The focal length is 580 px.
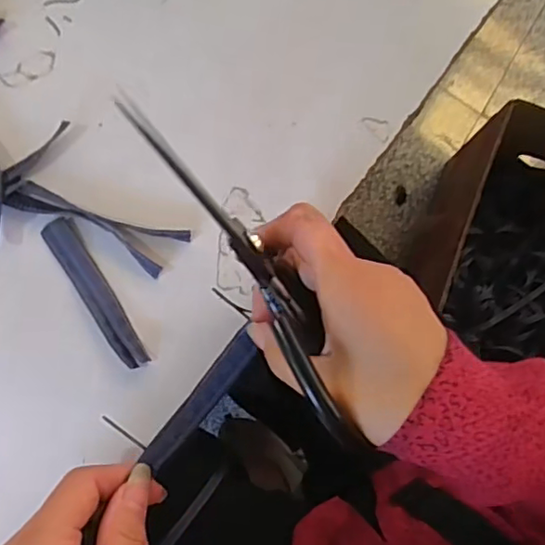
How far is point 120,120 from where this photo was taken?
13.43 inches

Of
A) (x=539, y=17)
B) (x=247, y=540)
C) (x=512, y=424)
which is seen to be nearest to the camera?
(x=512, y=424)

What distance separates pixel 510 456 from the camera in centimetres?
23.0

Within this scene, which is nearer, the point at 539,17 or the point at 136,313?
the point at 136,313

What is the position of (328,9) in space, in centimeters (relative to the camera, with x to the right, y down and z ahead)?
(3.4, -15.3, 35.8)

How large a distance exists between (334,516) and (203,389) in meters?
0.280

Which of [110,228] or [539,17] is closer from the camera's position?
[110,228]

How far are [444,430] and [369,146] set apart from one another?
0.180 metres

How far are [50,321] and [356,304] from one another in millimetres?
171

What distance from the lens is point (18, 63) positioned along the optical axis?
1.124ft

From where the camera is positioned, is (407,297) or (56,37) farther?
(56,37)

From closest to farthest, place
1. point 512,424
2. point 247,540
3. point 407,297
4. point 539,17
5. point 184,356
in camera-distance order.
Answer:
point 512,424, point 407,297, point 184,356, point 247,540, point 539,17

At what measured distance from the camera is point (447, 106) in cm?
121.5

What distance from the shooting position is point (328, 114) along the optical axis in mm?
348

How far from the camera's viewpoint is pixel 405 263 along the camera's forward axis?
1.177 m

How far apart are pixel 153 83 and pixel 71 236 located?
0.318 ft

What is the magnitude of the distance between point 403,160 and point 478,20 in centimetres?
83.3

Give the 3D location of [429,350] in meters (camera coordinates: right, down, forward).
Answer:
(0.070, 0.035, 0.251)

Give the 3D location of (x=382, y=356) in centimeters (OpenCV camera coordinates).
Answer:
(4.7, 3.6, 24.5)

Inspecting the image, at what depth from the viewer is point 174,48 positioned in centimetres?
35.0

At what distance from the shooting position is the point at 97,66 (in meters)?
0.345

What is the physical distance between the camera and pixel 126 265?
33.0 centimetres

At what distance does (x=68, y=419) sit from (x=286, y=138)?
0.642ft
